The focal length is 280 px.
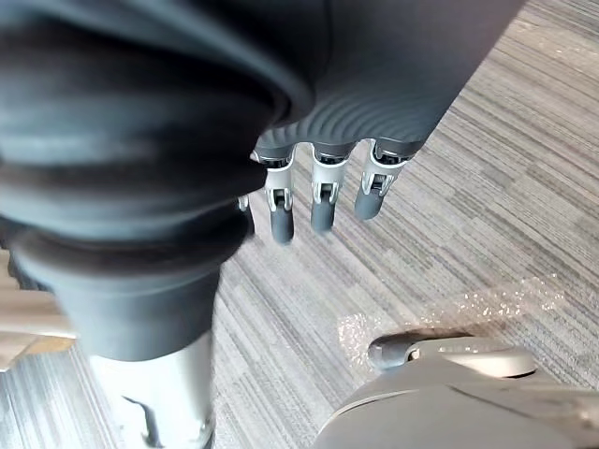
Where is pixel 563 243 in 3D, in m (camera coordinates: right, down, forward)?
(0.486, 0.016, 0.502)

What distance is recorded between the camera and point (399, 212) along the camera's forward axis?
2.013 feet

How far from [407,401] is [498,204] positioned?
501 mm

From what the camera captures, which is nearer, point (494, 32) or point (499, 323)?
point (494, 32)

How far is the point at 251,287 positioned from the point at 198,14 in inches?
27.28

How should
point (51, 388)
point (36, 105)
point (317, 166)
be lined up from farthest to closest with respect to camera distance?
point (51, 388), point (317, 166), point (36, 105)

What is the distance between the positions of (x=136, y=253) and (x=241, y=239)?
24mm

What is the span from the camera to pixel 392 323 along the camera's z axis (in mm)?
575

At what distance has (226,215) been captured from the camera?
0.224 feet

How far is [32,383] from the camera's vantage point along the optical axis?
0.937 metres

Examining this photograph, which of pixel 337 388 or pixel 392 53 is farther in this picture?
pixel 337 388

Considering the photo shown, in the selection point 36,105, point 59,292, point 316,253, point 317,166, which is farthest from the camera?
point 316,253

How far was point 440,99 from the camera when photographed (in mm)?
84

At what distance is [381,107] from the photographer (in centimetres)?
8.5

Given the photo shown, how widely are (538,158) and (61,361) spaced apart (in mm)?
1386

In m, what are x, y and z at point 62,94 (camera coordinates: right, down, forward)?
(-0.036, -0.022, 0.044)

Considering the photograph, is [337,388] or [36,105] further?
[337,388]

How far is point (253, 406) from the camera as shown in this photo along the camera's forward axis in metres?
0.650

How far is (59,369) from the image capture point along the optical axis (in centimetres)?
90.6

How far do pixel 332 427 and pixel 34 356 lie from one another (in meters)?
1.213

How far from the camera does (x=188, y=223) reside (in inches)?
2.44

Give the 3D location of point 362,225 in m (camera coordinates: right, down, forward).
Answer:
(0.160, -0.020, 0.637)

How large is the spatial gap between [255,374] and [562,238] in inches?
26.48
